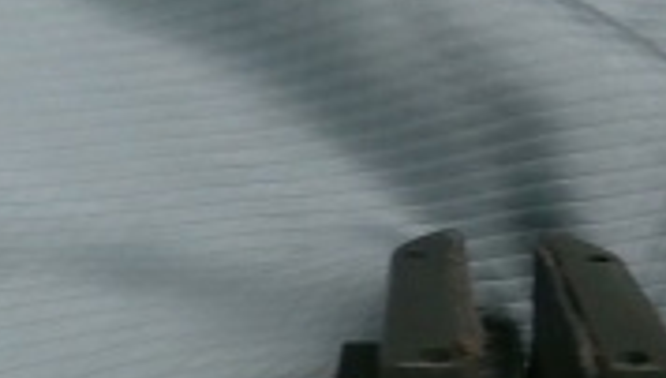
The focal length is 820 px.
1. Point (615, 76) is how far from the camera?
10.8 centimeters.
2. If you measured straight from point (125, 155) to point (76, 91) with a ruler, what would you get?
1.2 centimeters.
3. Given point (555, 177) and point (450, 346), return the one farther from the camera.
Point (555, 177).
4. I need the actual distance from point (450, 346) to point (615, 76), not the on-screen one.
5.3 centimeters.
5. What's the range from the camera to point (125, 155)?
10.7 centimeters.
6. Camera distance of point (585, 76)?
10.8 centimeters.
